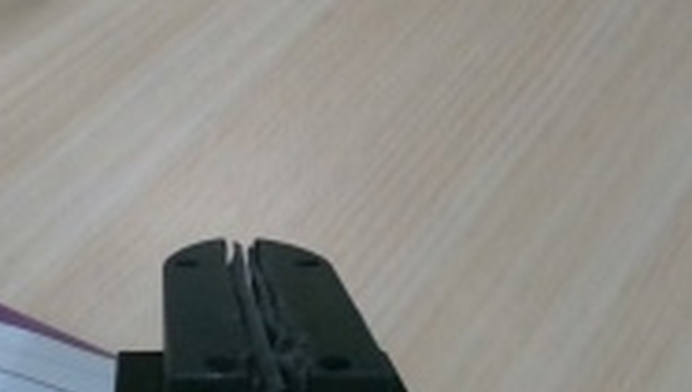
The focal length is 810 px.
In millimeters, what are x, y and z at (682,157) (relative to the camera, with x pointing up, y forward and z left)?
(7, 182, -67)

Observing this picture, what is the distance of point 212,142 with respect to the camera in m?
0.16

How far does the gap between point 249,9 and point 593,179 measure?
0.08 metres

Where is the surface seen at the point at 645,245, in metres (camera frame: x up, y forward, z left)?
(-0.010, 0.168, -0.056)

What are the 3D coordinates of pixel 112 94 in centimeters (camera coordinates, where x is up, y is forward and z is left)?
(2.1, 15.8, 4.7)

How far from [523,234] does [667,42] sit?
0.07 meters

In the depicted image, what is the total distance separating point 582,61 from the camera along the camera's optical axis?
0.626 feet

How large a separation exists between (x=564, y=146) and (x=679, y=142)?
2.5 cm

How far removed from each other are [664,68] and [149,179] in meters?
0.12

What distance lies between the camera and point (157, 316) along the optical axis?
13.7 centimetres

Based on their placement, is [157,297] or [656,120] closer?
[157,297]

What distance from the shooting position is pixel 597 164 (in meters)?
0.18

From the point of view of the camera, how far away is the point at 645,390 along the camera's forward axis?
5.97 inches

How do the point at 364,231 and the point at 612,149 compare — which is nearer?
the point at 364,231

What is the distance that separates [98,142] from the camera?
152 mm

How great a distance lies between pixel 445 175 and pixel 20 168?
8.3cm

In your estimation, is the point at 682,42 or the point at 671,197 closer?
the point at 671,197

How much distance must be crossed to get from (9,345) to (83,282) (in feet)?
0.11

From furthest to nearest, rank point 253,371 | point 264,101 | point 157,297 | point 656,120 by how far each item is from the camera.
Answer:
point 656,120 > point 264,101 > point 157,297 > point 253,371

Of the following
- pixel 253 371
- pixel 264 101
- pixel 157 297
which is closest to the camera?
pixel 253 371

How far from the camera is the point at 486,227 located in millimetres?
162

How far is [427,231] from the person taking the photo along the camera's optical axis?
158 millimetres

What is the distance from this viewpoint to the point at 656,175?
0.18 metres
